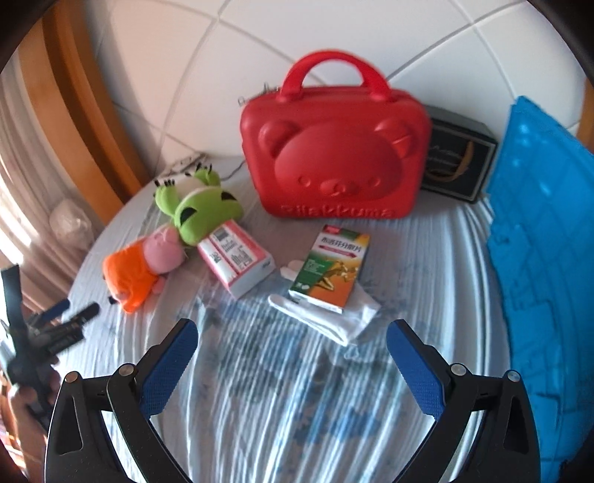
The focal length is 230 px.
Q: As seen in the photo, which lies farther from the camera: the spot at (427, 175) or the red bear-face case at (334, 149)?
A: spot at (427, 175)
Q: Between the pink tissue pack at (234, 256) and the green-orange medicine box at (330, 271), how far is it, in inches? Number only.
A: 5.5
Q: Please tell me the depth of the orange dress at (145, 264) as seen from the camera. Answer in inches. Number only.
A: 13.2
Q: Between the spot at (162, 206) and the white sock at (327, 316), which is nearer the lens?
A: white sock at (327, 316)
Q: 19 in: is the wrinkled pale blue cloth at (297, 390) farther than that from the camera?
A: no
